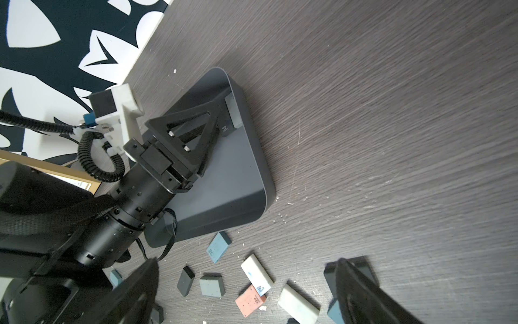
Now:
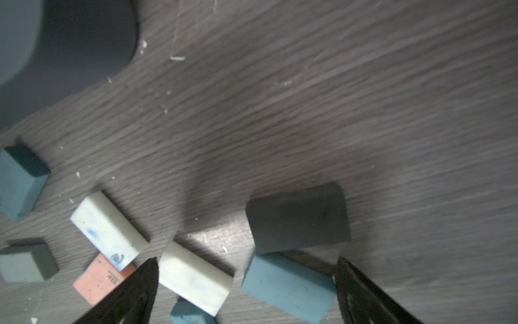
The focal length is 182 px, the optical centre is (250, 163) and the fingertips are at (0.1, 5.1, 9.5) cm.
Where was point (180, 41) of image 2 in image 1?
[291, 198]
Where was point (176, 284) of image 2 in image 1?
[289, 309]
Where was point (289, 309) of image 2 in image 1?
out of view
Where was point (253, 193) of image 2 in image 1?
[326, 263]
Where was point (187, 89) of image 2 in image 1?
[294, 215]
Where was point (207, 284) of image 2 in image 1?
[306, 311]
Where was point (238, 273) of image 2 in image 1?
[322, 308]
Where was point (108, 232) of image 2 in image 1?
[256, 274]
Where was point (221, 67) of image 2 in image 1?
[308, 208]
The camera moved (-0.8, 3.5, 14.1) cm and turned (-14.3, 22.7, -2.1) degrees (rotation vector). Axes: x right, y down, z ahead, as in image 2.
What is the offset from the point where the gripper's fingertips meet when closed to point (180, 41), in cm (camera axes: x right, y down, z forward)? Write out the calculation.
Same point in image 1: (291, 198)
Lens distortion: small, but non-square pixels can throw off triangulation
Depth ≈ 8.3 cm
Right of the camera ≈ -3.2 cm
Down from the camera ≈ -5.2 cm
Offset = (right, down, depth) - fingertips = (-3.2, -5.2, 8.3) - (0.1, 5.1, 9.5) = (-3.3, -10.3, -1.2) cm
Would the fingertips close on that exact spot? no
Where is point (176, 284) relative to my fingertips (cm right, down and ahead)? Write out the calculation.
Same point in image 1: (289, 309)
Lens distortion: small, but non-square pixels can throw off triangulation
Depth ≈ 11.0 cm
Right of the camera ≈ -4.4 cm
Down from the camera ≈ 6.8 cm
Offset = (right, down, depth) - fingertips = (-4.4, 6.8, 11.0) - (0.1, 5.1, 9.5) = (-4.5, 1.7, 1.5) cm
Would the fingertips close on that exact spot? no
